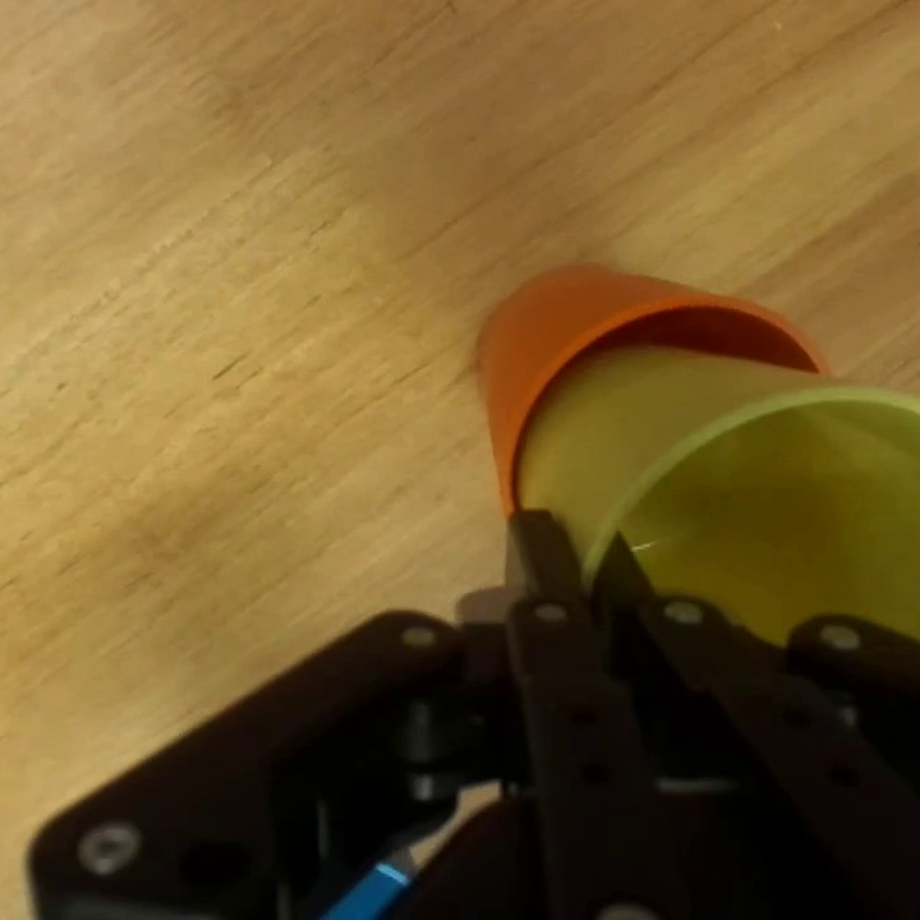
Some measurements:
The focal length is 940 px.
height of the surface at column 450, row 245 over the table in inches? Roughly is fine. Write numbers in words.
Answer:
Zero inches
